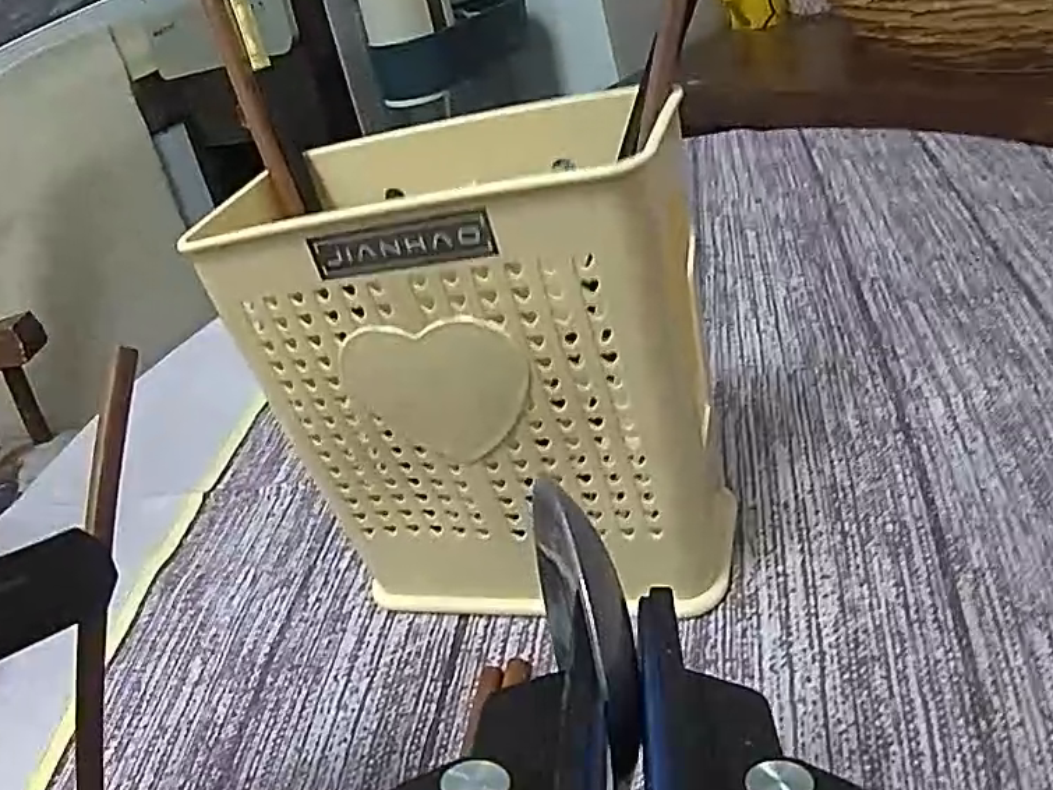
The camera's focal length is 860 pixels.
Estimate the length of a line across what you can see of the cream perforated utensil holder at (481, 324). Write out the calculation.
Actual size ~ 16.7 cm
Opposite edges: (422, 125), (491, 612)
Size in pixels = sqrt((491 - 422)**2 + (612 - 125)**2) = 492 px
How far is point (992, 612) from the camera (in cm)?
24.8
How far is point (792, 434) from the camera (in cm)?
34.2
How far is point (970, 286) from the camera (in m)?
0.410
